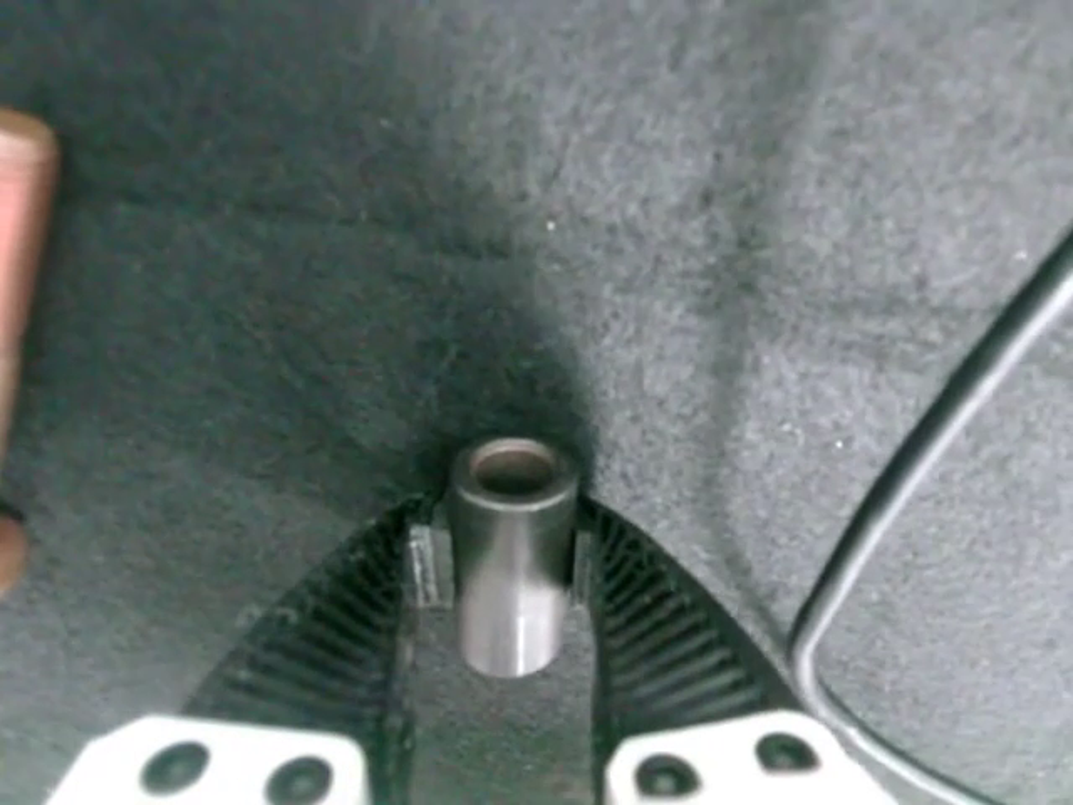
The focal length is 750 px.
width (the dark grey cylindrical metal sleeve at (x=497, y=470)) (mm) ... 20
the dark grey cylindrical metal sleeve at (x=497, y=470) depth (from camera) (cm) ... 13
